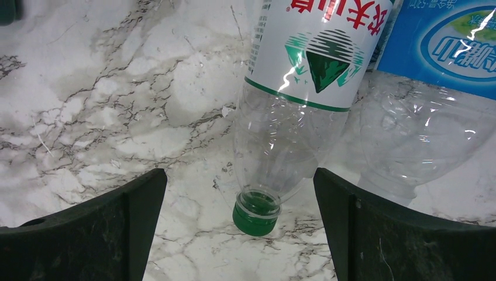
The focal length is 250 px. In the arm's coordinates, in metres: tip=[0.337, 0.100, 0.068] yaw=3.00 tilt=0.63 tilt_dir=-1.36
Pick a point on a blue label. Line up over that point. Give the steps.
Blue label: pixel (440, 50)
Spot straight below the gripper: (257, 145)
Error right in the picture ≈ 0.092 m
Error up in the picture ≈ 0.068 m
Picture right, in the arm's axes = (cos(yaw), sin(yaw)) = (cos(3.00), sin(3.00)) = (-0.990, 0.141)
Picture up, in the arm's axes = (-sin(yaw), cos(yaw)) = (-0.141, -0.990)
Move = error right × picture right + error up × picture up = 0.092 × (-0.990, 0.141) + 0.068 × (-0.141, -0.990) = (-0.101, -0.054) m
Goal = tip + move = (0.337, 0.100) + (-0.101, -0.054) = (0.236, 0.046) m
Length of the move = √((-0.101)² + (-0.054)²) = 0.115 m
Lined up before the move (within 0.02 m)? 0.115 ≥ 0.02, so no
